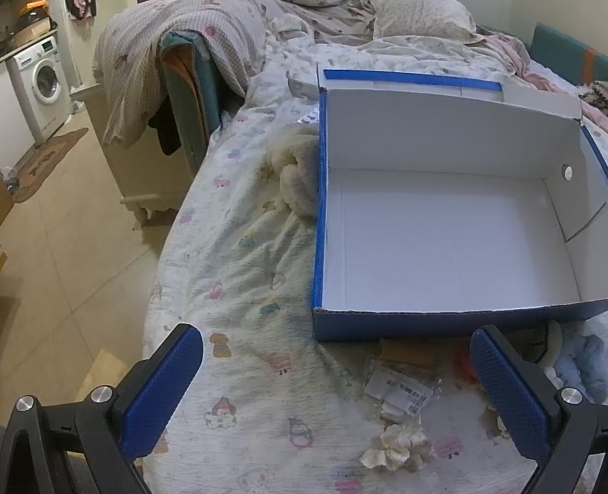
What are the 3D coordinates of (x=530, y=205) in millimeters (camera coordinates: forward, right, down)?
(352, 305, -54)

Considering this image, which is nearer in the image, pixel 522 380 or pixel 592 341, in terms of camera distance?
pixel 522 380

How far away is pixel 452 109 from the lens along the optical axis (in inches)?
11.75

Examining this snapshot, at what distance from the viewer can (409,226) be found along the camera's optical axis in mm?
354

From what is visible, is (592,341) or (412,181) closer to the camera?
(592,341)

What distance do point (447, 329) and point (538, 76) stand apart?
117.6 centimetres

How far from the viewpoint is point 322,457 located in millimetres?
221

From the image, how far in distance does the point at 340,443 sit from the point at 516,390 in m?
0.204

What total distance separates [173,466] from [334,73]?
23.15 inches

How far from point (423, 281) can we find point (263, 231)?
0.196 metres

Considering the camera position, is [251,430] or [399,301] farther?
[399,301]

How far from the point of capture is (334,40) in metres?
1.050

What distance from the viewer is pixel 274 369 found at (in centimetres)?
27.8

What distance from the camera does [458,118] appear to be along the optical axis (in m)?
0.307

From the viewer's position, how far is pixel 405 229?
1.158ft

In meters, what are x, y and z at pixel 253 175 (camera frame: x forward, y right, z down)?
(0.444, -0.074, -0.101)

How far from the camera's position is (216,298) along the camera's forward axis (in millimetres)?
332

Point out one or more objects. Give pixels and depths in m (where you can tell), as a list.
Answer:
- tiled floor (54,253)
- pillow (418,11): 0.928 m
- cream scrunchie (395,448): 0.192 m
- label (402,391): 0.246 m
